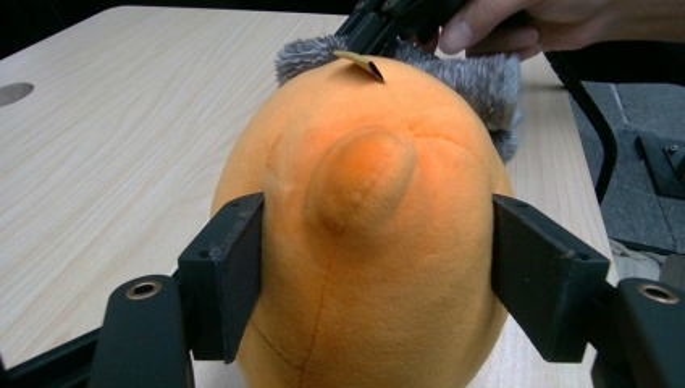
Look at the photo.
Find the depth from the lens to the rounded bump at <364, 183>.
74 mm

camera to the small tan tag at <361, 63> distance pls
96 mm

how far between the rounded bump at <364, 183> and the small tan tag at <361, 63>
40 mm

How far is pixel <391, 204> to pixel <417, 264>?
15 mm

